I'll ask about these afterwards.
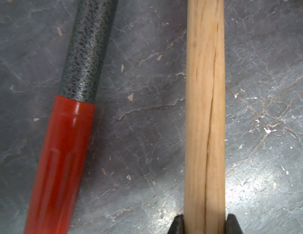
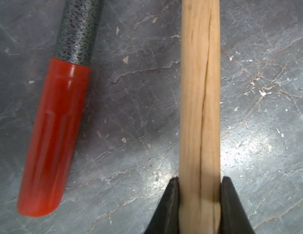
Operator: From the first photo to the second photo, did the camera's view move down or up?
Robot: Down.
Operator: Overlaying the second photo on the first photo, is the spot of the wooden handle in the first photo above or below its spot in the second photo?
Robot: Below.
